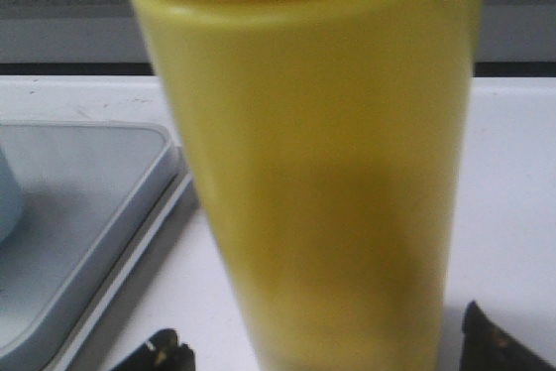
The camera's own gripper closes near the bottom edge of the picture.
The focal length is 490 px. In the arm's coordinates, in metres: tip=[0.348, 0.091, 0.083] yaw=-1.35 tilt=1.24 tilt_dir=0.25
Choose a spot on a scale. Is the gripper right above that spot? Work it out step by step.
Scale: at (100, 184)
Going straight down, the gripper lands at: (326, 360)
Offset right in the picture ≈ -0.104 m
Offset up in the picture ≈ 0.120 m
Picture right, in the arm's axes = (cos(yaw), sin(yaw)) = (cos(-1.35), sin(-1.35)) = (0.219, -0.976)
Picture up, in the arm's axes = (-sin(yaw), cos(yaw)) = (0.976, 0.219)
Move = offset right · picture right + offset up · picture up = -0.104 · (0.219, -0.976) + 0.120 · (0.976, 0.219) = (0.094, 0.128) m
Target = tip + move = (0.348, 0.091) + (0.094, 0.128) = (0.442, 0.219) m
Length of the move = √(0.094² + 0.128²) = 0.159 m
Lined up (within 0.02 m)? 0.159 ≥ 0.02, so no
